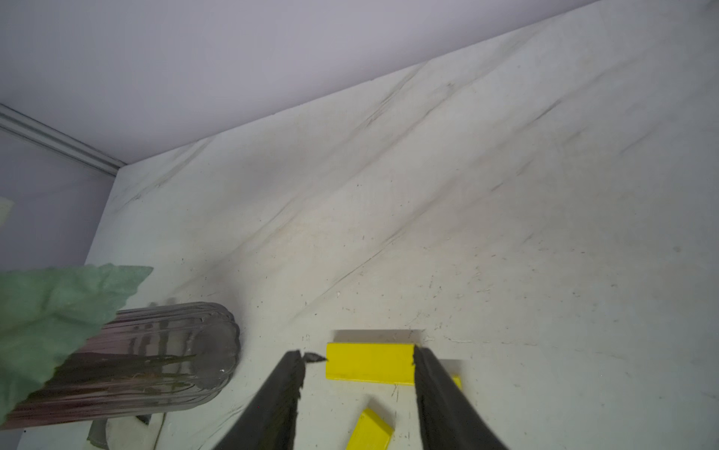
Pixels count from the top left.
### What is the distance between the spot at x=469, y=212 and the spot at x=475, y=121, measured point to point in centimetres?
10.1 cm

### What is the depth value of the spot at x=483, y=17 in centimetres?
29.7 cm

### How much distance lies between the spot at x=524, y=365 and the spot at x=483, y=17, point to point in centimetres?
34.5 cm

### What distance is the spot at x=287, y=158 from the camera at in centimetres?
38.2 cm

